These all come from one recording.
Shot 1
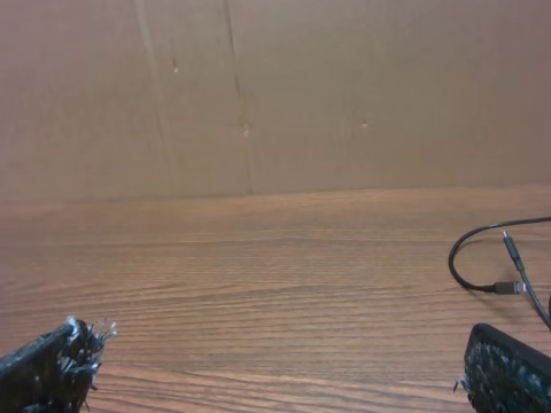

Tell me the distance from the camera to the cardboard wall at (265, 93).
I'd say 0.588 metres.
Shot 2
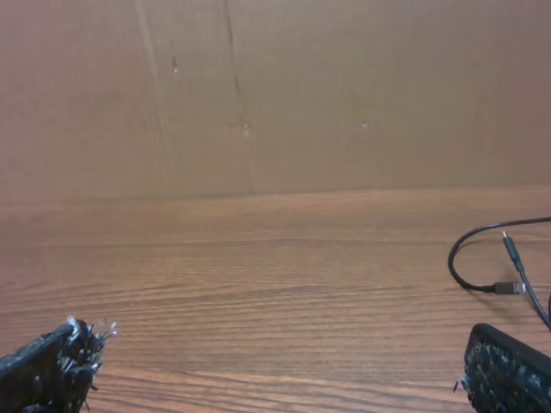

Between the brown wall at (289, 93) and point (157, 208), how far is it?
Around 0.302 metres.
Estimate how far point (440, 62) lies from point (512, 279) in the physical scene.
Around 0.317 metres.
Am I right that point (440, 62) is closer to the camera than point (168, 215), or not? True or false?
true
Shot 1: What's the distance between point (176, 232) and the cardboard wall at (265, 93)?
I'd say 0.257 metres.
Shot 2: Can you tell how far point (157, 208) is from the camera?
Maybe 0.662 metres.
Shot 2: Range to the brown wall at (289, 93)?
0.581 metres from the camera.
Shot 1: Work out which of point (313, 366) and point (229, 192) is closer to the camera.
It's point (313, 366).
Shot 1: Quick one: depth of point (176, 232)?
I'd estimate 0.568 metres.
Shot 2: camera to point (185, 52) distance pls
Maybe 0.583 metres.
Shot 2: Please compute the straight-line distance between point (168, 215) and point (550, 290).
Estimated: 0.531 metres.
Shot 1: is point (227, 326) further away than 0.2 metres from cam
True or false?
true
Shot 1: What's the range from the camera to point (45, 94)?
Its depth is about 0.659 metres.
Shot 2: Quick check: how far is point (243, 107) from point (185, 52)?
Around 0.123 metres, point to point.
